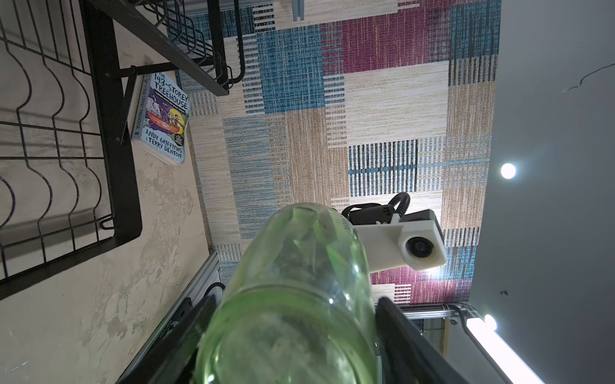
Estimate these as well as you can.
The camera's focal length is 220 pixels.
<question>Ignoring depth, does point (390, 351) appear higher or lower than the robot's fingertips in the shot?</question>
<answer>In the shot, point (390, 351) appears lower than the robot's fingertips.</answer>
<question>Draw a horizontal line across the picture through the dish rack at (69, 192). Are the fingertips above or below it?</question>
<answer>In the picture, the fingertips are below the dish rack at (69, 192).</answer>
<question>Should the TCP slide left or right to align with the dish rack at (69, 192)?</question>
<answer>Confirmed: left.</answer>
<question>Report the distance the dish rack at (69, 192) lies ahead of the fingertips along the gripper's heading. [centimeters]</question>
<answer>The dish rack at (69, 192): 21.4 cm.</answer>
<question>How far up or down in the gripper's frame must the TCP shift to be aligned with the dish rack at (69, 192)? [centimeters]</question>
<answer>It's 6.1 cm down in the gripper's frame.</answer>
